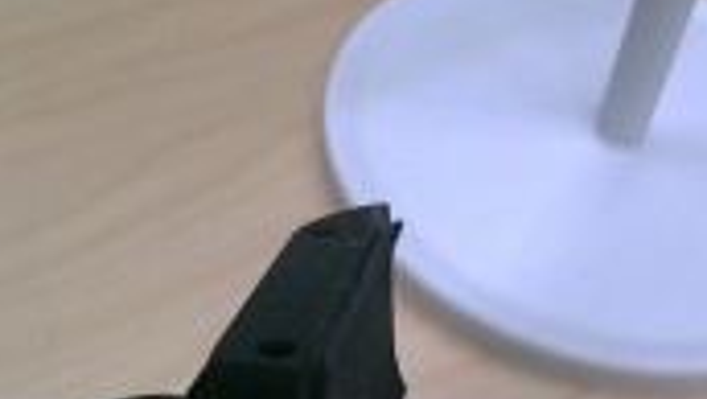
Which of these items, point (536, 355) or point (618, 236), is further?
point (618, 236)

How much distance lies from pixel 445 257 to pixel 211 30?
141 mm

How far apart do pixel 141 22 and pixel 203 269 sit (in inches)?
4.70

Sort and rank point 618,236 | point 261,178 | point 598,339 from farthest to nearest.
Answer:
point 261,178
point 618,236
point 598,339

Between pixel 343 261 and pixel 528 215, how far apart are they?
0.195 meters

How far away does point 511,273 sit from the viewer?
269 mm

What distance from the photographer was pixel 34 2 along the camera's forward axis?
362 mm

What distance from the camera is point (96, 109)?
0.326 meters

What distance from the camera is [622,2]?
371mm

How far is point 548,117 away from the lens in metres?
0.319

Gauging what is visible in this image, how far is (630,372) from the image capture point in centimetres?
24.6

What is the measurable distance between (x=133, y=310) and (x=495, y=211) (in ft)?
0.366

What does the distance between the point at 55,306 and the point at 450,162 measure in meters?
0.126

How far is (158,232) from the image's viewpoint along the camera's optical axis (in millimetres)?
290

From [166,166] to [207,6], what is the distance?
0.086m

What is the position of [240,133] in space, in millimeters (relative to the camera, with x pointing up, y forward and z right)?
(22, 320, -36)

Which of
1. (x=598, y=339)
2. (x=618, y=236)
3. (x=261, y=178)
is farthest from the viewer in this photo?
(x=261, y=178)

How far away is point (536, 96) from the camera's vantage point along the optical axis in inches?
12.82

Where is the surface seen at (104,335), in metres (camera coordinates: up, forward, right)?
(-0.038, 0.264, -0.067)

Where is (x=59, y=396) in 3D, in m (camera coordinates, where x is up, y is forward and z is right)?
(-0.052, 0.250, -0.075)

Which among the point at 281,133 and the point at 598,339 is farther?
the point at 281,133

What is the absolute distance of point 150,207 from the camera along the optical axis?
296 millimetres
